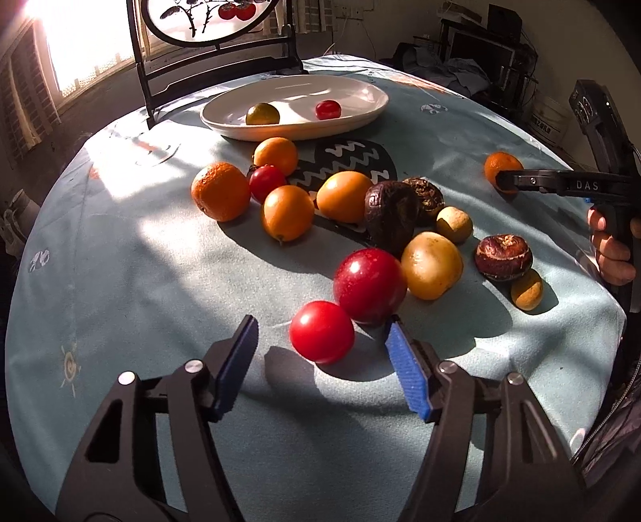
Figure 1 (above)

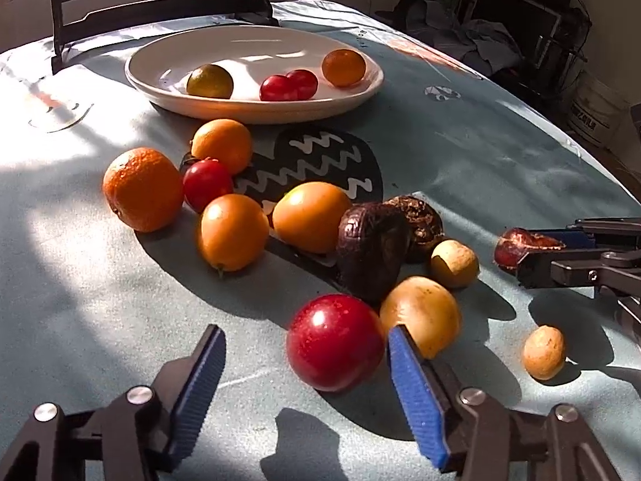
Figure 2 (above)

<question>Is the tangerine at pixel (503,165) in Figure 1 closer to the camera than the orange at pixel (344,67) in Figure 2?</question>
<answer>Yes.</answer>
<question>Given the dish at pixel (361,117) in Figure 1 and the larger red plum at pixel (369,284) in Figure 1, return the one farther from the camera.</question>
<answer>The dish.</answer>
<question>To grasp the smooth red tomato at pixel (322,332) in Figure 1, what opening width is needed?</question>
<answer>3.1 cm.</answer>
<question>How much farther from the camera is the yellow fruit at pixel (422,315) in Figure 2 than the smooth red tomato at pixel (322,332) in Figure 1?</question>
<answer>2.1 cm.</answer>
